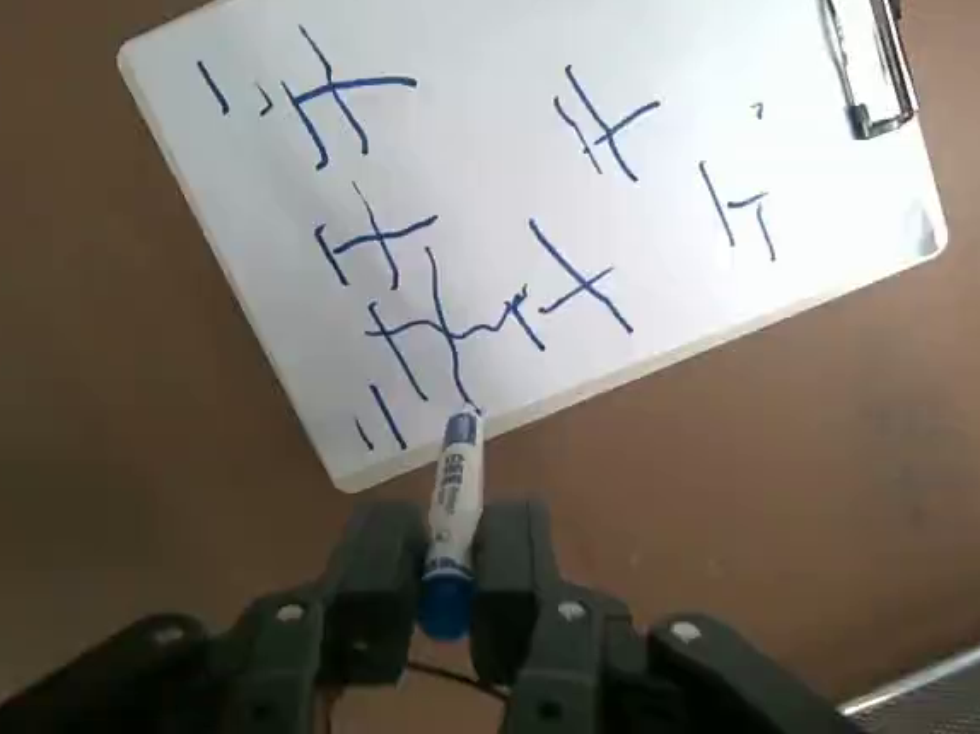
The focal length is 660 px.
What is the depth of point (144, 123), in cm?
28.4
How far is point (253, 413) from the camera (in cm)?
31.4
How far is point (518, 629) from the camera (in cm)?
11.2
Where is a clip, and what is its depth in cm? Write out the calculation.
Position in the image: (852, 21)
Edges: (826, 30), (890, 12)
Size in pixels = sqrt((890 - 826)**2 + (30 - 12)**2) = 66 px
True size ~ 2.8 cm
Depth = focal length * true size / size in pixels = 660 * 2.8 / 66 = 28.0 cm
